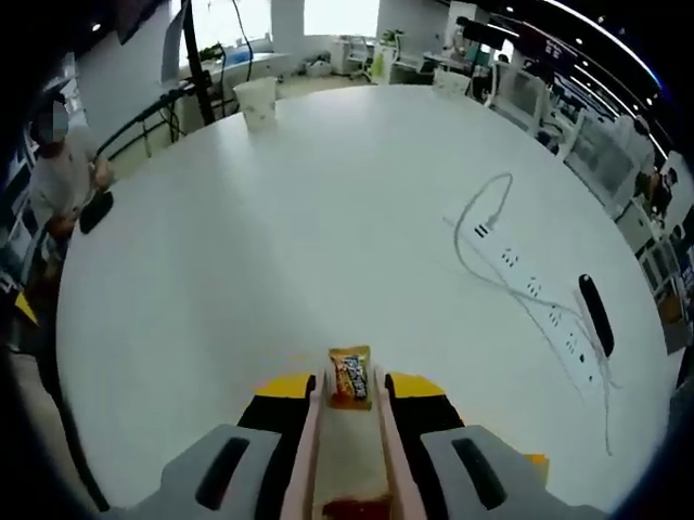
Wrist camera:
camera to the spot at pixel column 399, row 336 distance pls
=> Approx. 6.3 in
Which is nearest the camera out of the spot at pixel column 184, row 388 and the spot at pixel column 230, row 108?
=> The spot at pixel column 184, row 388
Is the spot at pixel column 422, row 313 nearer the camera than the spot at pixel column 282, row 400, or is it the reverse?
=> The spot at pixel column 282, row 400
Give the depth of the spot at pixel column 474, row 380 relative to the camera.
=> Approx. 5.6 in
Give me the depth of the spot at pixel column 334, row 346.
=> Approx. 6.0 in
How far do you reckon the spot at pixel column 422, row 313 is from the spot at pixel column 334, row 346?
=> Approx. 2.8 in
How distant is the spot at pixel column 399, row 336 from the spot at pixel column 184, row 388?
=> Approx. 6.8 in
